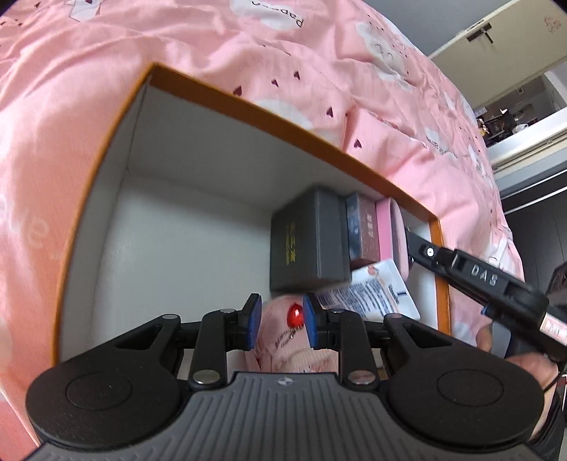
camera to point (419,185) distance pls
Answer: Maybe 30.9 cm.
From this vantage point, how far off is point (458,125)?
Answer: About 76.6 cm from the camera.
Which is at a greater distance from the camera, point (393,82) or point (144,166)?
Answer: Probably point (393,82).
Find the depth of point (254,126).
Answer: Somewhere near 14.9 cm.
